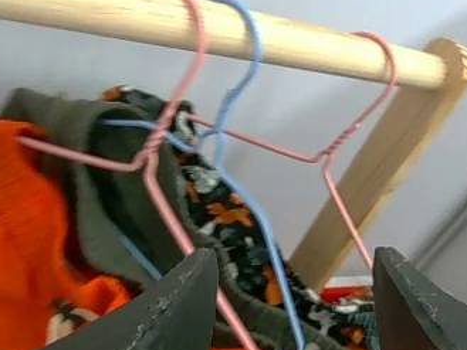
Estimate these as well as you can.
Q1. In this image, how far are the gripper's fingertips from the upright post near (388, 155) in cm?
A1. 33.3 cm

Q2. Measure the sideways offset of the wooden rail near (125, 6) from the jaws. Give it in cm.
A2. left 7.5 cm

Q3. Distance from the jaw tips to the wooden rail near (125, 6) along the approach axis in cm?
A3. 14.7 cm

